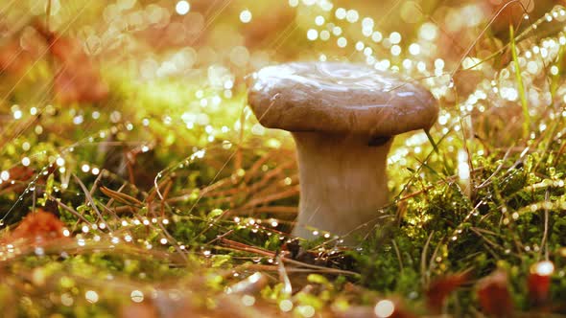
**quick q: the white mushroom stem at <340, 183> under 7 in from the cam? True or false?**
False

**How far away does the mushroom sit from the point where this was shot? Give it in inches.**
12.4

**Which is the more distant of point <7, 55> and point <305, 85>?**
point <7, 55>

